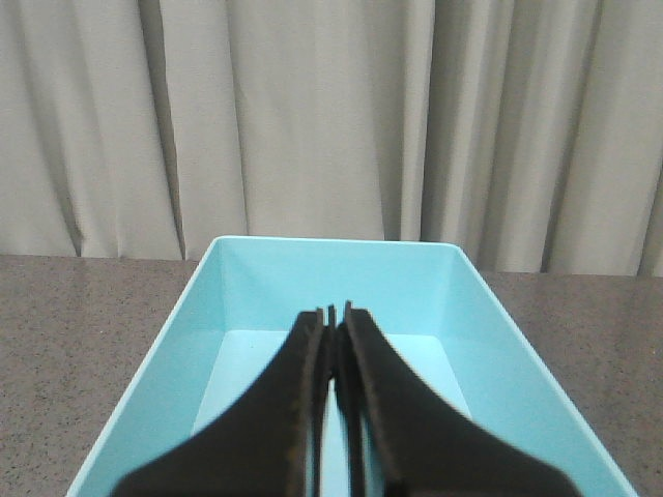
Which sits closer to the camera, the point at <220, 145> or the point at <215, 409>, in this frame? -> point at <215, 409>
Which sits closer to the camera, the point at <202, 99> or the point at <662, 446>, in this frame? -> point at <662, 446>
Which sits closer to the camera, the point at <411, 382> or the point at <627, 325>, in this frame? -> point at <411, 382>
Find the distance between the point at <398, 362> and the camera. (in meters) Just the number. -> 0.093
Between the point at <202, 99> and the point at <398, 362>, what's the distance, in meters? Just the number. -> 0.567
